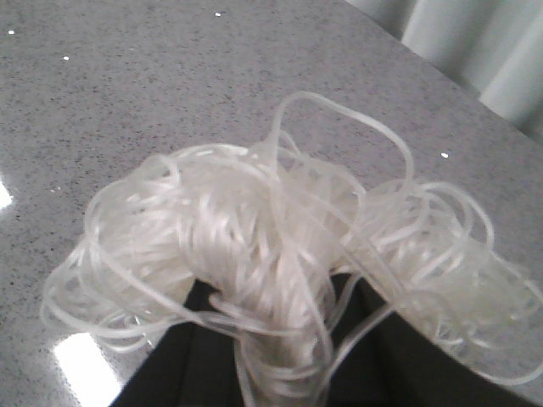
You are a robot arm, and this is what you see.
Input: Can you estimate how far point (529,378) is from point (357,81)?
A) 207.8 cm B) 36.6 cm C) 116.5 cm D) 65.3 cm
Output: B
Input: In this photo, does point (529,378) lie less than 20 cm from the point the shot was taken from?
A) Yes B) No
Output: B
Input: How far is point (357,81) from me, looking through this camera?
A) 24.7 cm B) 53.6 cm
Output: B
Input: Depth to point (410,374), please.
A) 7.3 cm B) 4.1 cm
Output: A
Input: Now find how far point (257,299) is from point (73,392).
A) 145.7 cm B) 14.4 cm C) 31.2 cm D) 67.4 cm
Output: C
